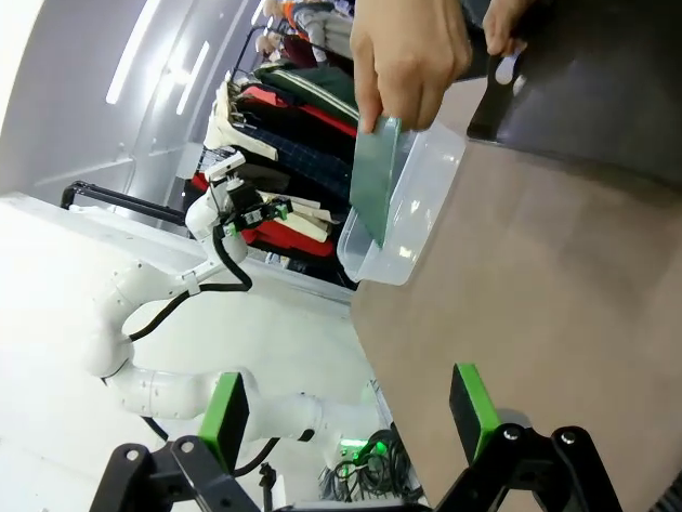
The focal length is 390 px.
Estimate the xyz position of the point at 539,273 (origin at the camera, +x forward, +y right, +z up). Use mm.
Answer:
(398, 221, -18)

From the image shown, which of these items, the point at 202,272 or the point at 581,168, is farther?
the point at 202,272

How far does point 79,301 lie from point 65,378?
1.747 ft

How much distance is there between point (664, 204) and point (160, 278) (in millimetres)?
896

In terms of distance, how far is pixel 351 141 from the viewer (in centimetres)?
176.5

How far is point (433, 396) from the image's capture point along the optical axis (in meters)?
0.51

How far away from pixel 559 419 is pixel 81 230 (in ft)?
6.63

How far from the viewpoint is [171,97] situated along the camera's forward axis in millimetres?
4241

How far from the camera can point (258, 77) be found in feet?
5.50

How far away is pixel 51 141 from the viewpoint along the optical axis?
1945 mm

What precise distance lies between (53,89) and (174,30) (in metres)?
2.02

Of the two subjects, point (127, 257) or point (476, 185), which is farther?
point (127, 257)

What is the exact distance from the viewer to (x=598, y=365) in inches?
11.15

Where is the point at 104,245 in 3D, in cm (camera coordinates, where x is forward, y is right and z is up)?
(162.0, -111.9, 5.7)

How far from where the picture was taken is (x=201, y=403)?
787 millimetres

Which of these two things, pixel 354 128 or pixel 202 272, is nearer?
pixel 202 272

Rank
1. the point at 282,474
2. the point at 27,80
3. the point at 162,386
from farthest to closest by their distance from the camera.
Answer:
1. the point at 27,80
2. the point at 282,474
3. the point at 162,386

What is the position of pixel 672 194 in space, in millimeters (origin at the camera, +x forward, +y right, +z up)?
(250, 290, 56)

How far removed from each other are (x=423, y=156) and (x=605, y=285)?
0.38m

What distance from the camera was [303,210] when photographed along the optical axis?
1.90 m

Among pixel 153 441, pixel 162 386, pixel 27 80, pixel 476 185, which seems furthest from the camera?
pixel 153 441

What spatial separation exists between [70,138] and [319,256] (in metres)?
1.97

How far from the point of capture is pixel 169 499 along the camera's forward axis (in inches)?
3.45
